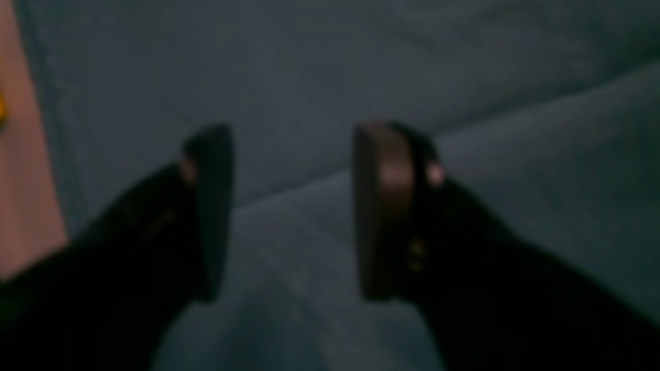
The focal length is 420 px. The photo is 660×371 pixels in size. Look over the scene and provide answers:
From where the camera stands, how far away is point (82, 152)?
284 mm

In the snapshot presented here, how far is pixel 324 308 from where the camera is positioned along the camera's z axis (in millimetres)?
206

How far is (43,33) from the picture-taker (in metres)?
0.296

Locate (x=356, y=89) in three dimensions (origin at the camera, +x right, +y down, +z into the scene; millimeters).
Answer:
(12, -43, 191)

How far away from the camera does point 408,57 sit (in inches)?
7.05

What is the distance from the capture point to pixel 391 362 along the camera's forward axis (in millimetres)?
193

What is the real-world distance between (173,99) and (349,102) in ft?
0.370

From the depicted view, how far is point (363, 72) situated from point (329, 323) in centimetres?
11.9

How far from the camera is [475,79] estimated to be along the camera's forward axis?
168 mm

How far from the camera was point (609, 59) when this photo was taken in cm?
14.8

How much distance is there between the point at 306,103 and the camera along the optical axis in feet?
0.666

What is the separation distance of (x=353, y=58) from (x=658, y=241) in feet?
0.433

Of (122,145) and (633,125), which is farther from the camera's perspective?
(122,145)

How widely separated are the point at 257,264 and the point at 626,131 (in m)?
0.169

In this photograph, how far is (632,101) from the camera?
14.6 cm

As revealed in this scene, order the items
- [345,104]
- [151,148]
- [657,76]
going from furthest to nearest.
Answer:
1. [151,148]
2. [345,104]
3. [657,76]

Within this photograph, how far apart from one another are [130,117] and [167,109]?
0.034 m

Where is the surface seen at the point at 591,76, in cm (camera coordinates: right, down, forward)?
(9.0, -3.8, 15.1)

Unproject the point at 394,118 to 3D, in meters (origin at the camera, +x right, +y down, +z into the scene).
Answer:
(0.027, -0.029, 0.183)

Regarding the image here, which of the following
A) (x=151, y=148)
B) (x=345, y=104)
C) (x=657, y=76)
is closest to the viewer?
(x=657, y=76)

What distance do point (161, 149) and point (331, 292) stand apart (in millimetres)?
133

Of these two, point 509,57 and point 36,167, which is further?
point 36,167

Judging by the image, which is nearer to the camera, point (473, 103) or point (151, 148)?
point (473, 103)
